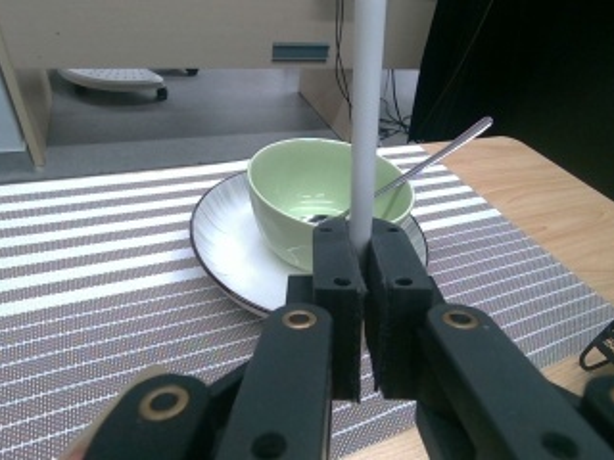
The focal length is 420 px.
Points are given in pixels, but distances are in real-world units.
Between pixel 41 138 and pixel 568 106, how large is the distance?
1621mm

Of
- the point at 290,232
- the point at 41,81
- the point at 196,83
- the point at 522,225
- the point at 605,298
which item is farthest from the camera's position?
the point at 196,83

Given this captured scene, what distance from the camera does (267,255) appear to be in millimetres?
324

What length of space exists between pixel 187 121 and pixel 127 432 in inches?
70.33

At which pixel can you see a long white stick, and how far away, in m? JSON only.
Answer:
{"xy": [367, 115], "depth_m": 0.089}

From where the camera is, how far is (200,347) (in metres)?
0.261

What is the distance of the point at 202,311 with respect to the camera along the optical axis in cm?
28.3

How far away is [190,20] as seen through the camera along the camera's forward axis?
4.109 feet

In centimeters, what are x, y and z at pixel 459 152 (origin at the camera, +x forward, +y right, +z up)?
(53.0, 19.6, 10.0)

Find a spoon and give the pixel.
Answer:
(442, 148)

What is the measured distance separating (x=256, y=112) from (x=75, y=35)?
2.653 feet

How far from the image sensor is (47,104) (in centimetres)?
156.6

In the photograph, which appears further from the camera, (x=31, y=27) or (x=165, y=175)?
(x=31, y=27)

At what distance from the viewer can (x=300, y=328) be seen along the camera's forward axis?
0.069 metres

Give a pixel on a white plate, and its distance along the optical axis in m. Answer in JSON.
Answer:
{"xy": [227, 238], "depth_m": 0.328}

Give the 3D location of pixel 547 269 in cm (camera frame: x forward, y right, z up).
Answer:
(37.0, 21.7, -3.6)

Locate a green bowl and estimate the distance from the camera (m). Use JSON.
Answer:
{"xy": [290, 196], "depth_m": 0.347}

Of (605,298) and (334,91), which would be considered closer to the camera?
(605,298)

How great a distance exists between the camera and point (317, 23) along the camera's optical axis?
1386 millimetres

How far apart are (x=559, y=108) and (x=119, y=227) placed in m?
1.237

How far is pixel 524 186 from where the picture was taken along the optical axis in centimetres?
48.2
